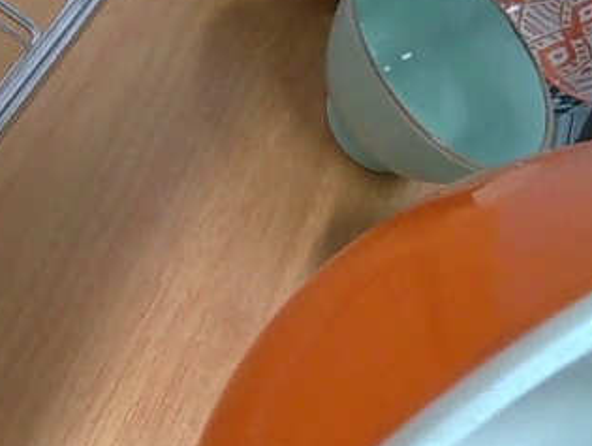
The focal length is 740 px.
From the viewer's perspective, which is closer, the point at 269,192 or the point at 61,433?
the point at 61,433

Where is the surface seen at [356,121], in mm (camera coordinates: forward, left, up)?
(340, -25, 44)

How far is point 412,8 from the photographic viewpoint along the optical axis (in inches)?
15.08

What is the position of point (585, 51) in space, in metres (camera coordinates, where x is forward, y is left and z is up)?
(0.474, -0.167, 0.098)

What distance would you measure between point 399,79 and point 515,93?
56 millimetres

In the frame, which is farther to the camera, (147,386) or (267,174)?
(267,174)

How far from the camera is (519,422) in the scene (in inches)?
4.42

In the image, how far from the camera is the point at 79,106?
11.63 inches

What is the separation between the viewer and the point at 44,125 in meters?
0.281

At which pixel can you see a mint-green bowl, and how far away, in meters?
(429, 59), 0.396 meters

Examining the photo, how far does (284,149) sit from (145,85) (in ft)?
0.237

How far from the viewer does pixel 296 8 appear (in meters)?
0.406

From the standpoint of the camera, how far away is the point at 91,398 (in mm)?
243

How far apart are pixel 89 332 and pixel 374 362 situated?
0.209 m

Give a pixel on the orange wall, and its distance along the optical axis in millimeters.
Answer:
(373, 341), 65 millimeters

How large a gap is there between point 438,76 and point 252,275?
15.7cm

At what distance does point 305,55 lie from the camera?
1.289 feet

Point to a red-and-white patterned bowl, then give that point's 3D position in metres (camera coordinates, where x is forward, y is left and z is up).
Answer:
(551, 2), at (0.480, -0.149, 0.129)

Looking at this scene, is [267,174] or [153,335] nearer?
[153,335]

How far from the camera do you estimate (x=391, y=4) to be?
0.375 m
